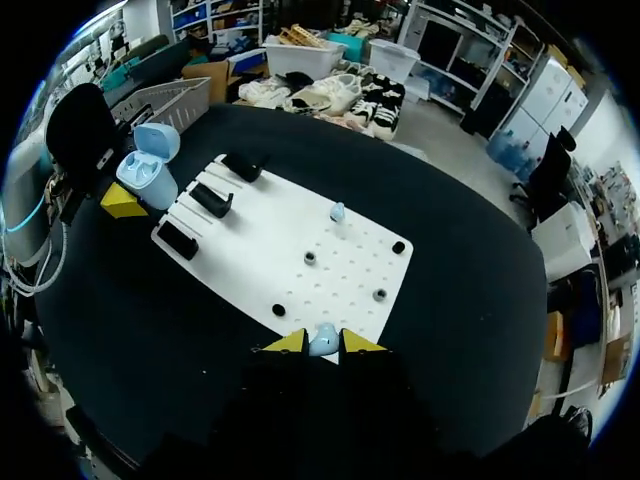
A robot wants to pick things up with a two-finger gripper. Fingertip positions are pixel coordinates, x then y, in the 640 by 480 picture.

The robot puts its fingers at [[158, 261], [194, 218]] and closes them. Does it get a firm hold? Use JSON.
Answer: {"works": true}

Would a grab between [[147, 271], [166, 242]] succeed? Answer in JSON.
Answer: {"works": false, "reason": "finger_hits_object"}

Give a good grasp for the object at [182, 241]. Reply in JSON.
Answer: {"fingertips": [[168, 256], [189, 227]]}

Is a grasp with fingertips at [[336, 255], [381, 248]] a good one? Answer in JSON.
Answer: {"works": false, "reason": "misses"}

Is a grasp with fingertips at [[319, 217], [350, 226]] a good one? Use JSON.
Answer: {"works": true}

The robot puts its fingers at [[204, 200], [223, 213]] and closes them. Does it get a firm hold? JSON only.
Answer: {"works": false, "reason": "too_narrow"}

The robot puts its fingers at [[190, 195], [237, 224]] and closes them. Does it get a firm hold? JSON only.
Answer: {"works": true}

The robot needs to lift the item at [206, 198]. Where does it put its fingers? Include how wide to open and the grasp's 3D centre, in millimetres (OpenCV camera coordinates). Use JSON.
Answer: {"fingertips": [[202, 220], [224, 193]], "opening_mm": 44, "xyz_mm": [-133, -53, 224]}

